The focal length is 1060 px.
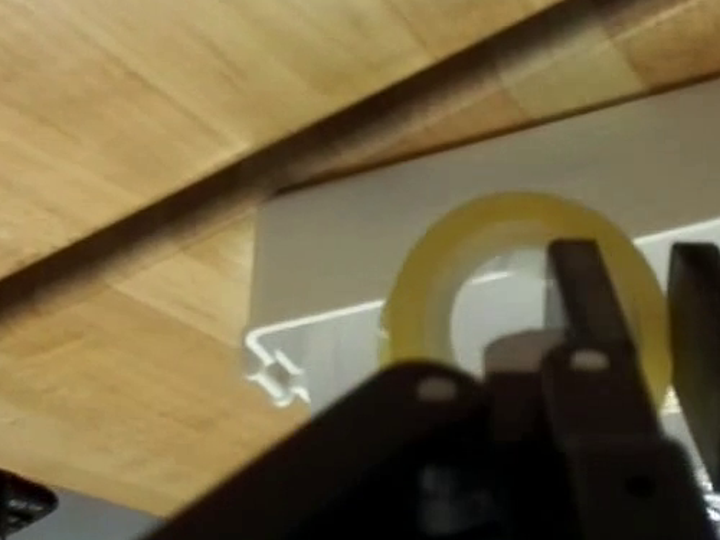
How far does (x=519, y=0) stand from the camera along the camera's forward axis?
0.217 metres

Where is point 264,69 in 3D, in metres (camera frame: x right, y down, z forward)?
(-0.021, -0.044, 0.231)

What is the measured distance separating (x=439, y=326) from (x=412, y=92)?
9.4 cm

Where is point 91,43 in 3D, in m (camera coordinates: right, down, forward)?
(-0.055, -0.047, 0.221)

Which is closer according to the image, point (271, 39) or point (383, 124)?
point (271, 39)

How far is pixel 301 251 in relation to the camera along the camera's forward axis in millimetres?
260

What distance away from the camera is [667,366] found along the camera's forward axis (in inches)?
6.46

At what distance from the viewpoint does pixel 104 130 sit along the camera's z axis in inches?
9.70

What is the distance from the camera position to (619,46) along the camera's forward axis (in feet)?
0.760

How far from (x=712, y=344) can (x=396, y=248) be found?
11.6 centimetres

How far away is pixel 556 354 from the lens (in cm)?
12.8

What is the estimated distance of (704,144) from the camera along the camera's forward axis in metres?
0.232

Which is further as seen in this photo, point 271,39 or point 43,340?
point 43,340

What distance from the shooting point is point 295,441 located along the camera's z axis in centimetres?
11.1

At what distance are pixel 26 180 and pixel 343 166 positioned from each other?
0.249ft

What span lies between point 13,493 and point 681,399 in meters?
1.033

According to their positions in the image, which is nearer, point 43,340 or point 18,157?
point 18,157

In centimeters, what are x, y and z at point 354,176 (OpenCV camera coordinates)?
(-0.1, -2.4, 26.5)

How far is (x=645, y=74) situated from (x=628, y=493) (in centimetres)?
16.5

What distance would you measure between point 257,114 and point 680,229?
0.099 m

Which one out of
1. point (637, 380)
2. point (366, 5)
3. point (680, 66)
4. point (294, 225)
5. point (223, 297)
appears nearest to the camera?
point (637, 380)

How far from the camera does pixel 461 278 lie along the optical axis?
175 millimetres

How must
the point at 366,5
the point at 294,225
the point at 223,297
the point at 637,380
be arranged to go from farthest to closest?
1. the point at 223,297
2. the point at 294,225
3. the point at 366,5
4. the point at 637,380
